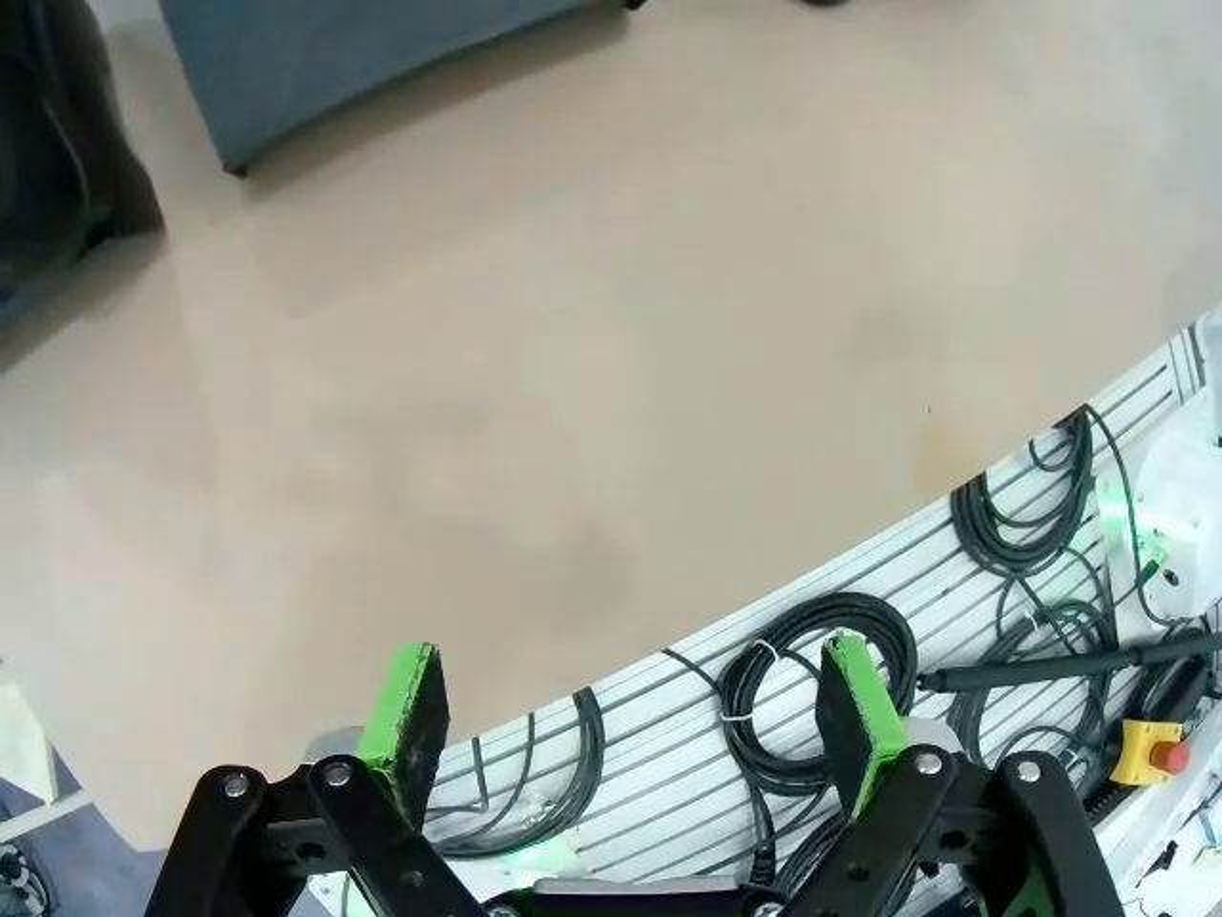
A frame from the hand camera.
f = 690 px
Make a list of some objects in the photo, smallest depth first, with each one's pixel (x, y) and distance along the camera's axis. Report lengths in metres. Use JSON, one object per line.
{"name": "dark grey cabinet", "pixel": [256, 71], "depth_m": 0.238}
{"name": "coiled black cable", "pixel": [478, 843], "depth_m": 0.512}
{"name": "coiled black cable", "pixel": [737, 686], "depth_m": 0.513}
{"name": "coiled black cable", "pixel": [976, 518], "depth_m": 0.536}
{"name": "black rod", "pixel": [982, 677], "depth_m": 0.541}
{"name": "yellow emergency stop button", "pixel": [1152, 753], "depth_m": 0.544}
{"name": "coiled black cable", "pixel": [1074, 623], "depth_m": 0.576}

